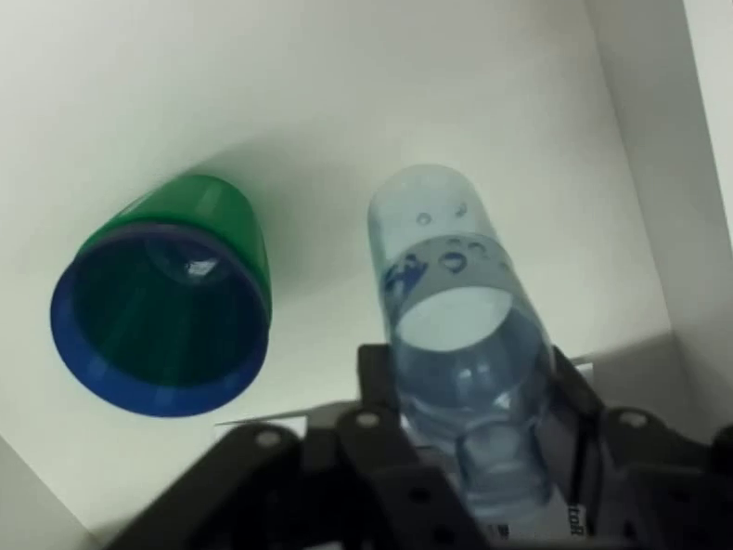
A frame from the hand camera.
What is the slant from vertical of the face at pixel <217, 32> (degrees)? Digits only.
90
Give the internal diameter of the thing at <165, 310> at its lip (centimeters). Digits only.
7.3
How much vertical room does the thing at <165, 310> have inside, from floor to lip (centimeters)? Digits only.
8.3
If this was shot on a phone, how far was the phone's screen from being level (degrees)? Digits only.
28
